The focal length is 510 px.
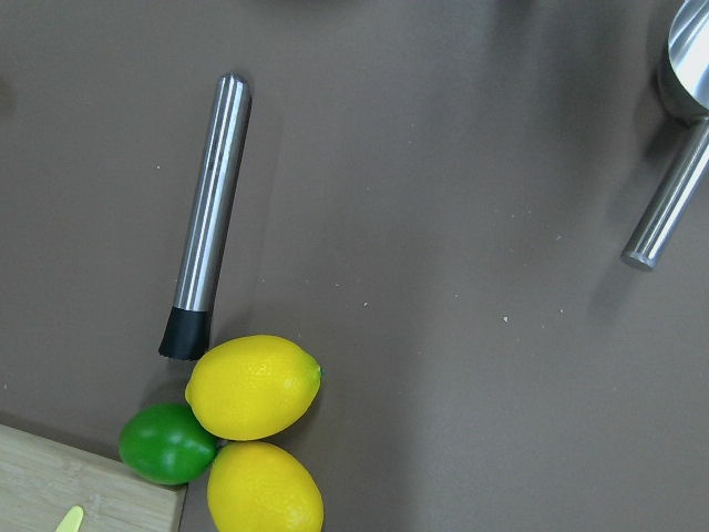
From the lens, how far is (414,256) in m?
0.362

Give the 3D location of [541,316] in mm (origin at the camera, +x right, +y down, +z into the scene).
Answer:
(126, 35, 348)

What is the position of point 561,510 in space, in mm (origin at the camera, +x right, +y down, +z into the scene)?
(138, 166, 345)

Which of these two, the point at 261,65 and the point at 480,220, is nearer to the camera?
the point at 480,220

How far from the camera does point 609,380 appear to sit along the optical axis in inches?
13.42

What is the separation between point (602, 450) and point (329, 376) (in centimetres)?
19.1

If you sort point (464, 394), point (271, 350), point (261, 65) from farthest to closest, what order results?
point (261, 65)
point (464, 394)
point (271, 350)

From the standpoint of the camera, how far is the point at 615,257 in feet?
1.118

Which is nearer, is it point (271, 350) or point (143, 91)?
point (271, 350)

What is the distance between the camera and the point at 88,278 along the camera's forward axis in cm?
40.2

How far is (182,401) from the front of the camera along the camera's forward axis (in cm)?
38.9

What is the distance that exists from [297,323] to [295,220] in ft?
0.248

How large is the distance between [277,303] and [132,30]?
9.48 inches

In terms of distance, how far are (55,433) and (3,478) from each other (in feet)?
0.163

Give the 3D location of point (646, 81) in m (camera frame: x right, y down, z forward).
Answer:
(0.192, -0.121, 0.338)

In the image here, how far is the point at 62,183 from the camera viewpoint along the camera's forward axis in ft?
1.330

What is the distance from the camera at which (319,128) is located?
1.224 feet

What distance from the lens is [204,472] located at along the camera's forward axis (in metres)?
0.359

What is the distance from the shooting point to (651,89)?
338mm

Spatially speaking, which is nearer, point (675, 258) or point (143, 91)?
point (675, 258)

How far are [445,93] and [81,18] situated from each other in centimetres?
29.4

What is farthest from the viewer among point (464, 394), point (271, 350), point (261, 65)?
point (261, 65)

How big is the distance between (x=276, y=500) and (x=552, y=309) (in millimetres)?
218
